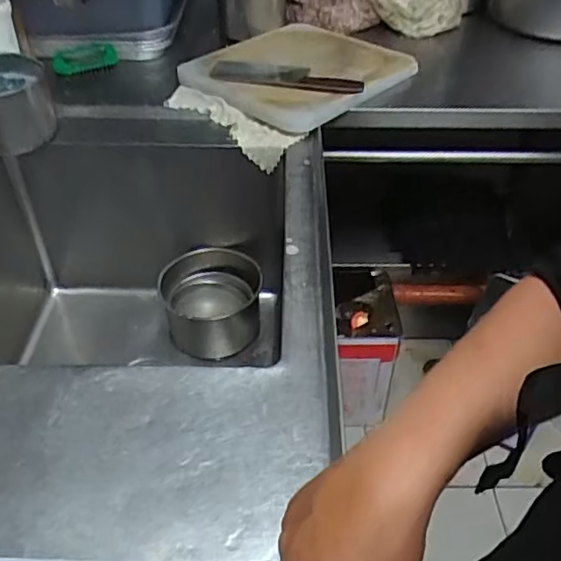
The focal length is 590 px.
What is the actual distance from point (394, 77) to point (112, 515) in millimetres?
981

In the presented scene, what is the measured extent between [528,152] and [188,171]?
69.2 centimetres

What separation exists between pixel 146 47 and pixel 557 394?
1.166m

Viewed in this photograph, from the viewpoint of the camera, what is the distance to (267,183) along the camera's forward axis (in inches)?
43.02

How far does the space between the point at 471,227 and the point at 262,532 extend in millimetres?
1381

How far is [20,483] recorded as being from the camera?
1.851 feet

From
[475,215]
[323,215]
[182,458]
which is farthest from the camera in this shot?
[475,215]

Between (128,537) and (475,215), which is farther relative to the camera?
(475,215)

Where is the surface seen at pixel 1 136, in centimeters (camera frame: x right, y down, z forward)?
(-45.8, -23.7, 97.5)

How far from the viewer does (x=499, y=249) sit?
1.756 metres

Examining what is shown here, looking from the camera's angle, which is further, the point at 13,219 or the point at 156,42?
the point at 156,42

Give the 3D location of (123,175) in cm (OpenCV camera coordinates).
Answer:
(-28.9, -19.3, 109.2)

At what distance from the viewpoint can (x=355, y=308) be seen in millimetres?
1446

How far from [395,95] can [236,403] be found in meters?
0.794

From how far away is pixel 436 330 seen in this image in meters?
1.800

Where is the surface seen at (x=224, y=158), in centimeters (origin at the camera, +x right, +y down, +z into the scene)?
(-9.9, -21.8, 105.8)

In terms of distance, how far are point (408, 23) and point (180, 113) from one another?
603mm

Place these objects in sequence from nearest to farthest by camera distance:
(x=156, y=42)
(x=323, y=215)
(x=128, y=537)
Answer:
(x=128, y=537) < (x=323, y=215) < (x=156, y=42)

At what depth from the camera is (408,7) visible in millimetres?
1334

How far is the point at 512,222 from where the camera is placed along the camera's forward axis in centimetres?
172.2

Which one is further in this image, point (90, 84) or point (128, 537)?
point (90, 84)

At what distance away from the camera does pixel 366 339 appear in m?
1.361

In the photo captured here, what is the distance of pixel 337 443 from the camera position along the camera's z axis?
1.984ft
